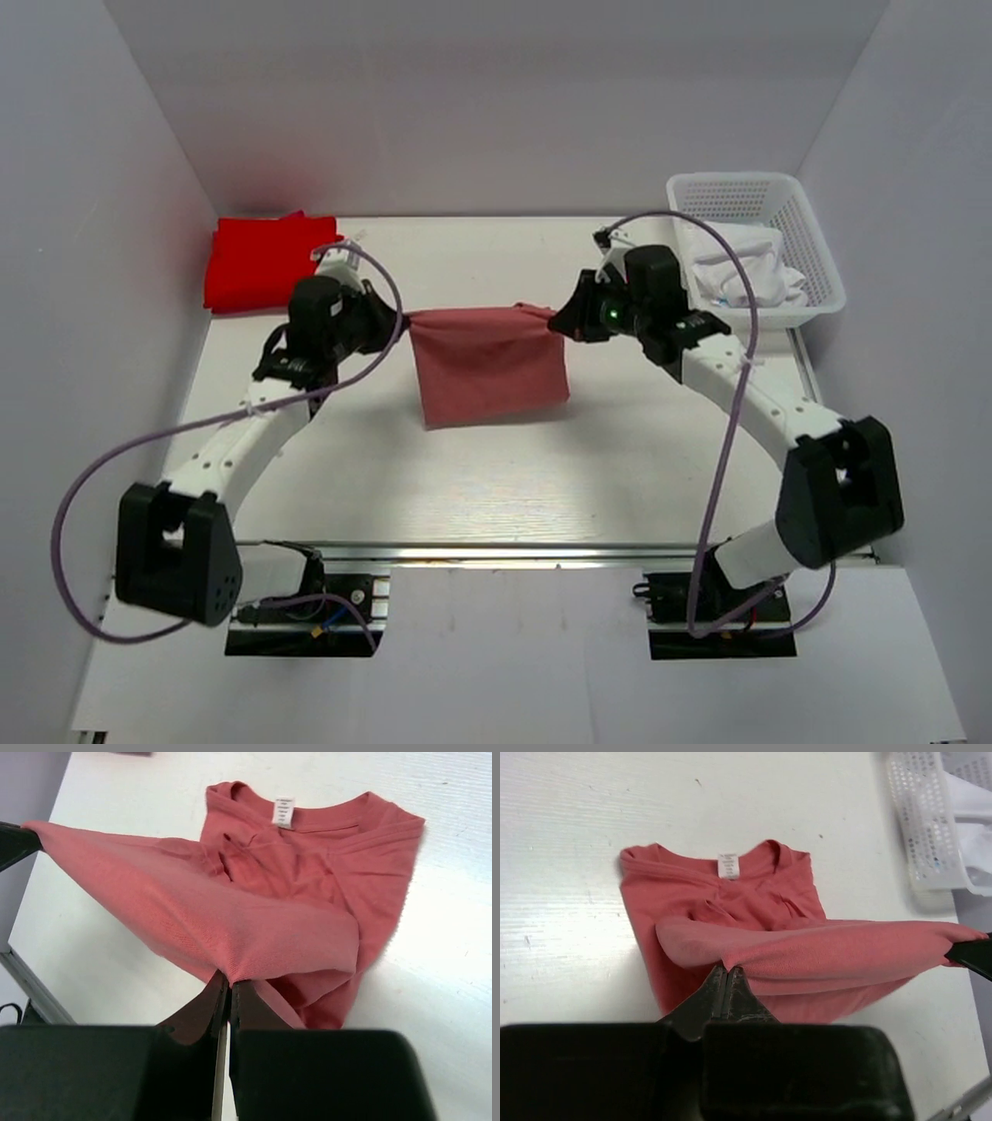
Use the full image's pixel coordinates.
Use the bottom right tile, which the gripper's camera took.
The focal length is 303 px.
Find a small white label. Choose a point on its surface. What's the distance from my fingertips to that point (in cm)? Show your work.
Where the fingertips would meet: pixel (729, 973), depth ≈ 14.9 cm
Small white label: pixel (729, 866), depth ≈ 36.6 cm
Forward = object depth - fingertip depth = 36.6 - 14.9 = 21.7 cm
Right of the fingertips ≈ -0.8 cm
Down from the fingertips ≈ -10.5 cm
Distance = √(forward² + right² + down²) = √(21.7² + (-0.8)² + (-10.5)²) = 24.1 cm
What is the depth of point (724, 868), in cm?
36.2
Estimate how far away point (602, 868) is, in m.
0.30
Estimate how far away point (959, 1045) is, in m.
0.59
